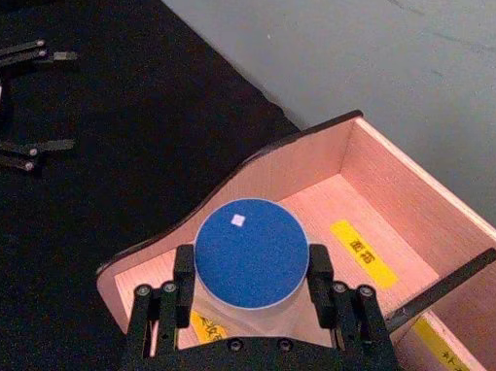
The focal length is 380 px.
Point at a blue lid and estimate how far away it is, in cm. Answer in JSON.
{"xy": [252, 254], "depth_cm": 15.3}
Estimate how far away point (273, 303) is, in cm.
14.4
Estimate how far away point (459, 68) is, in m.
0.257
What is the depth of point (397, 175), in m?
0.230
